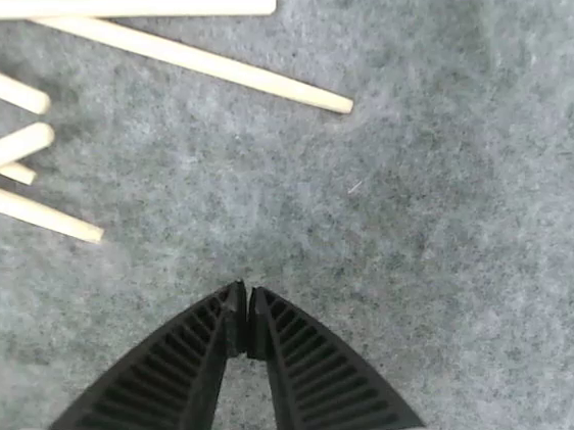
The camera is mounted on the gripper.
(1) What's the 3D distance the spot at pixel [30, 259] to the spot at pixel [324, 368]? Use a full sentence.
Solution: The spot at pixel [324, 368] lies at a distance from the spot at pixel [30, 259] of about 8.2 cm.
(2) Quick one: depth of the spot at pixel [489, 34]? Use a full sentence.
Solution: The camera sees the spot at pixel [489, 34] at a depth of 14.3 cm.
(3) What's the depth to the spot at pixel [30, 259]? Use a full sentence.
Solution: The spot at pixel [30, 259] lies at roughly 12.1 cm from the camera.
(4) What depth would a depth sensor at the camera report for the spot at pixel [486, 190]? Use a full sentence.
Solution: Relative to the camera, the spot at pixel [486, 190] sits at a depth of 14.8 cm.
(5) Let me know the depth of the spot at pixel [26, 112]. Use a full sentence.
Solution: The camera is separated from the spot at pixel [26, 112] by 11.9 cm.
(6) Estimate the depth separation of the spot at pixel [347, 321] relative to the spot at pixel [324, 368]. Use a full sentence.
Solution: Measured from the camera, the spot at pixel [347, 321] sits behind the spot at pixel [324, 368] by 4.5 cm.
(7) Report the depth value at the spot at pixel [94, 286]. Use a full sentence.
Solution: The spot at pixel [94, 286] appears at a camera distance of 12.5 cm.
